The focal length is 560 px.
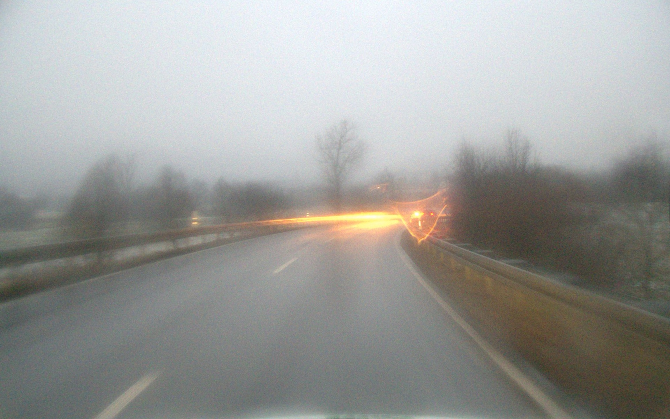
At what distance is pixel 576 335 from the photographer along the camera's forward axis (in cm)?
715

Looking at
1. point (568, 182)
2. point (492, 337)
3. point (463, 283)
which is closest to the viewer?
point (492, 337)

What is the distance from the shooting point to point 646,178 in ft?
73.2

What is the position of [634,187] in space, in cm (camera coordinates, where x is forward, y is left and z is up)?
(2370, -1238, 75)

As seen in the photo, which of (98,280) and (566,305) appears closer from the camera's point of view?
(566,305)

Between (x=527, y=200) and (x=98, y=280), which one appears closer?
(x=98, y=280)

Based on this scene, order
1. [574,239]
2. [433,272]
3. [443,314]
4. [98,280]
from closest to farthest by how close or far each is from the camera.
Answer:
1. [443,314]
2. [98,280]
3. [433,272]
4. [574,239]

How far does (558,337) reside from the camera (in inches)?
282

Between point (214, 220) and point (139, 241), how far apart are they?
539 cm

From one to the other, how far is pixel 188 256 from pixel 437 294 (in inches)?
364

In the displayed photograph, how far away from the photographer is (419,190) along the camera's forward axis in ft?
66.8

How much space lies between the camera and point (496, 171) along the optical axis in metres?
29.1

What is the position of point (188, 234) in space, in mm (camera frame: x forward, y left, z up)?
(20228, 5469, -972)

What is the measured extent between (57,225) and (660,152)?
31089 millimetres

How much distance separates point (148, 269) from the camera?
45.6ft

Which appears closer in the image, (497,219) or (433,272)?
(433,272)

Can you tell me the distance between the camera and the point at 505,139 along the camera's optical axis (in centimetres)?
4086

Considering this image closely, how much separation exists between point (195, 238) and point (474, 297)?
12.7 metres

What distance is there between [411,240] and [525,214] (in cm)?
568

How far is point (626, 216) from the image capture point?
2073cm

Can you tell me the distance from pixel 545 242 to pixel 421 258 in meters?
7.50

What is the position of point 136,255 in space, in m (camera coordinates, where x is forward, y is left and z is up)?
(16.36, 5.92, -1.35)

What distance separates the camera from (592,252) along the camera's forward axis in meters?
22.8
